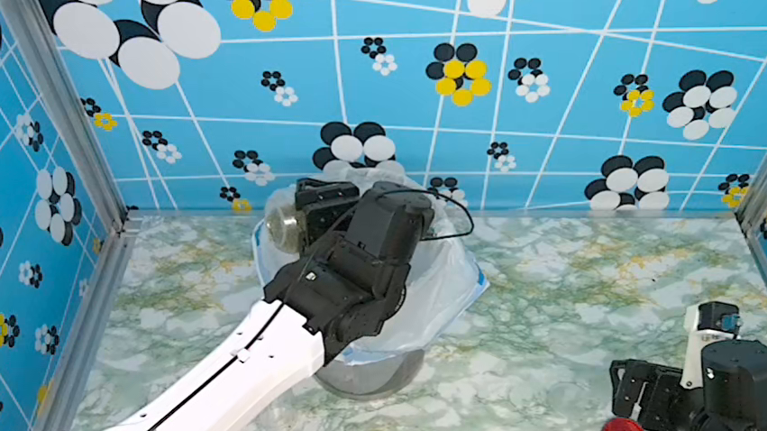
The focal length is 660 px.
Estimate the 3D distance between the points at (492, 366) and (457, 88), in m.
0.448
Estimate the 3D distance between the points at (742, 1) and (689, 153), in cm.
27.7
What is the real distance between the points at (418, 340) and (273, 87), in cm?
49.6
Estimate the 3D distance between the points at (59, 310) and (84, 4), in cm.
49.0
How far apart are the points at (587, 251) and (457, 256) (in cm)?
42.4
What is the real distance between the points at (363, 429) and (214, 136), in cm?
56.5
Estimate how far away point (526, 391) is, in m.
0.999
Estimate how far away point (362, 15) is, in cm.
97.6
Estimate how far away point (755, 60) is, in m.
1.025
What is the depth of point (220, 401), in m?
0.484
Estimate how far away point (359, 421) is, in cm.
96.8
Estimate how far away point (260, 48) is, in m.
1.008
